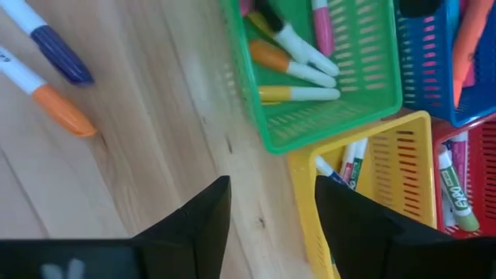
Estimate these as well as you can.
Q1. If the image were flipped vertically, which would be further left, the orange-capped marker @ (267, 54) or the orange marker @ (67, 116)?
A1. The orange marker

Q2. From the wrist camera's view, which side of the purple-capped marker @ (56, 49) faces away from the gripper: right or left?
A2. Left

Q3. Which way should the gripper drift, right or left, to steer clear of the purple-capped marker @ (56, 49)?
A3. Right

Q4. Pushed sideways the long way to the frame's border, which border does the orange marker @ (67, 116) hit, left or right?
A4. Right

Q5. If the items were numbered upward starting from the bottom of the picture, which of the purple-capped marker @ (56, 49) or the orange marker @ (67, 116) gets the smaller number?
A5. The orange marker

